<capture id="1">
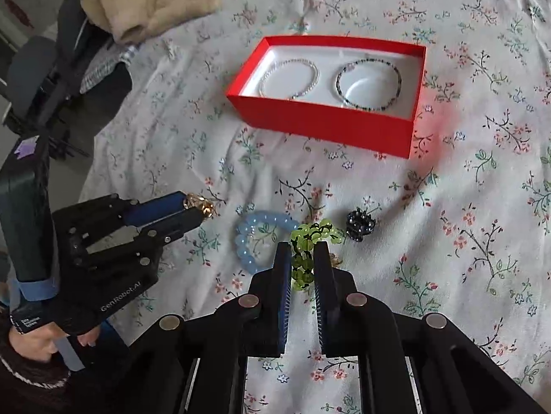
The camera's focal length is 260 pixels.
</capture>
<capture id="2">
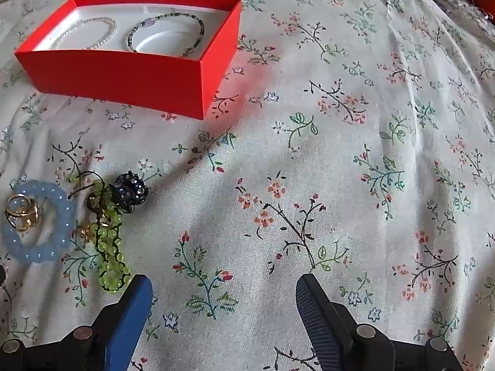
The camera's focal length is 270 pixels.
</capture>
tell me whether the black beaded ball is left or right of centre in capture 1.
Right.
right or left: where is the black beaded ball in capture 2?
Left.
